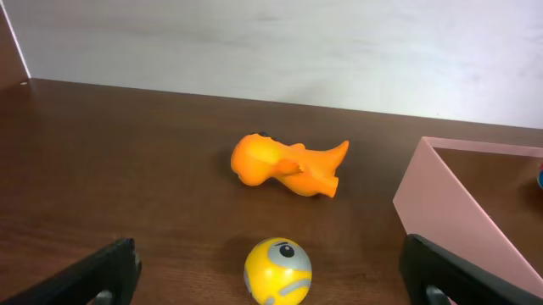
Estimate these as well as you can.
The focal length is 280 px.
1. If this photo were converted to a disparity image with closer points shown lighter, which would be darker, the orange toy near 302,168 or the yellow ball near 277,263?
The orange toy
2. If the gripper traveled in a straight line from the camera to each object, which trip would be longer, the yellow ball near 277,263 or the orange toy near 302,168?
The orange toy
